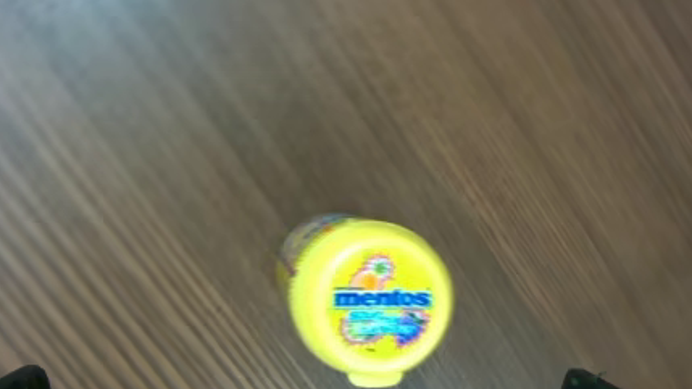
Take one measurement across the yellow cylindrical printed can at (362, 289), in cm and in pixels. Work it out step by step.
Real size ≈ 5.4 cm
Endpoints: (307, 346), (416, 236)
Size in pixels = √((416 − 307)² + (346 − 236)²) = 155 px
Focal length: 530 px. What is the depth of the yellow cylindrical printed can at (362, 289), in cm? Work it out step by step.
Distance from the camera = focal length × real size / size in pixels = 530 × 5.4 / 155 = 18.5 cm
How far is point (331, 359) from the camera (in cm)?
18.0
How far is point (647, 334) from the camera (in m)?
0.301
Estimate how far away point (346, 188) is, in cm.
27.2
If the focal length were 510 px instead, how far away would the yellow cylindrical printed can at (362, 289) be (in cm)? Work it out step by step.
Distance from the camera = focal length × real size / size in pixels = 510 × 5.4 / 155 = 17.8 cm
